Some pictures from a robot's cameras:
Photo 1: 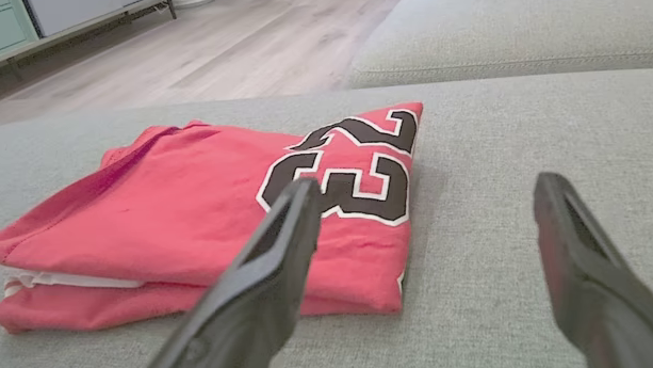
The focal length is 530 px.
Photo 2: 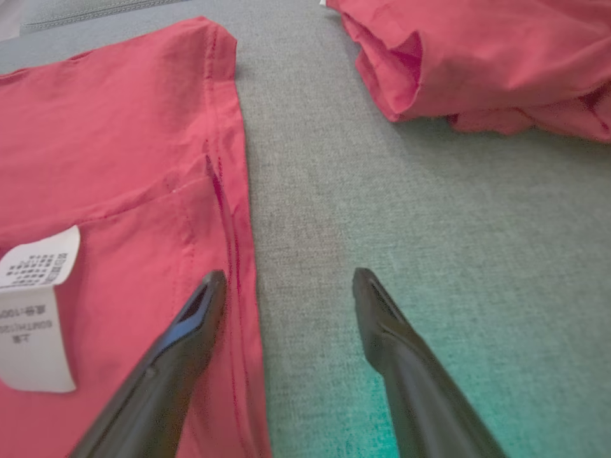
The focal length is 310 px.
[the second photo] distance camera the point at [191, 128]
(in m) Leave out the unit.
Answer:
0.143
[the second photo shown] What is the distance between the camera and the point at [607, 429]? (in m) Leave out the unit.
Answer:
0.087
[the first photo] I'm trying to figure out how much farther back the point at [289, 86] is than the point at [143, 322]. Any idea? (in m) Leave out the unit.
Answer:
1.449
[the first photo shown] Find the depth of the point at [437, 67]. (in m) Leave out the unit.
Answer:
0.644
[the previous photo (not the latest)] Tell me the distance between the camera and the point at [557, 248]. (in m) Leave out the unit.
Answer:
0.086
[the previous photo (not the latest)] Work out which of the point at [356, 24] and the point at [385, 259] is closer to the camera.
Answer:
point at [385, 259]
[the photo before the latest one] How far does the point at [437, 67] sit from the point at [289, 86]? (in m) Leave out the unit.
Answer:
1.124
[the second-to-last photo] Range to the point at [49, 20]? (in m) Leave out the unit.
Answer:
2.404
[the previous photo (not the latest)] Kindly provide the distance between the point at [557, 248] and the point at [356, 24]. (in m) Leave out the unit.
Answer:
2.325
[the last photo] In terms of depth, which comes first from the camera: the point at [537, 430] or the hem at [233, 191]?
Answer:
point at [537, 430]
